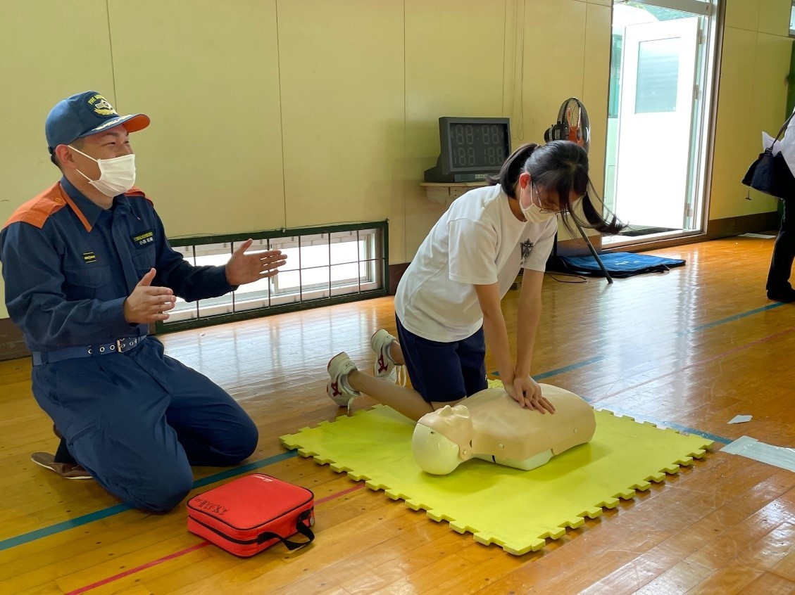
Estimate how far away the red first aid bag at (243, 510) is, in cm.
185.3
